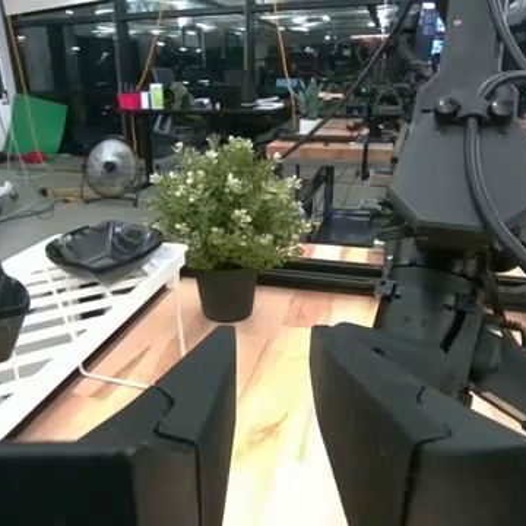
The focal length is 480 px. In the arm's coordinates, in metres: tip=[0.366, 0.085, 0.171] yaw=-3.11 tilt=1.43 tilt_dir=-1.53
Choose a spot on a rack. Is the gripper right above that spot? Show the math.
Rack: at (75, 329)
Spot straight below the gripper: below the image
Gap right in the image: about -0.116 m
Gap up in the image: about 0.152 m
Image right, in the arm's axes = (cos(yaw), sin(yaw)) = (cos(-3.11), sin(-3.11)) = (-1.000, -0.032)
Image up, in the arm's axes = (-sin(yaw), cos(yaw)) = (0.032, -1.000)
Move = gap right * image right + gap up * image up = -0.116 * (-1.000, -0.032) + 0.152 * (0.032, -1.000) = (0.121, -0.148) m
New position = tip + move = (0.366, 0.085) + (0.121, -0.148) = (0.487, -0.063) m
Distance to move = sqrt(0.121^2 + (-0.148)^2) = 0.191 m
Lined up (within 0.02 m)? 0.191 >= 0.02, so no
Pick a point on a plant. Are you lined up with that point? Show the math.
Plant: at (227, 211)
Spot straight below the gripper: below the image
Gap right in the image: about -0.028 m
Gap up in the image: about 0.393 m
Image right, in the arm's axes = (cos(yaw), sin(yaw)) = (cos(-3.11), sin(-3.11)) = (-1.000, -0.032)
Image up, in the arm's axes = (-sin(yaw), cos(yaw)) = (0.032, -1.000)
Move = gap right * image right + gap up * image up = -0.028 * (-1.000, -0.032) + 0.393 * (0.032, -1.000) = (0.041, -0.392) m
New position = tip + move = (0.366, 0.085) + (0.041, -0.392) = (0.407, -0.307) m
Distance to move = sqrt(0.041^2 + (-0.392)^2) = 0.394 m
Lined up (within 0.02 m)? 0.394 >= 0.02, so no
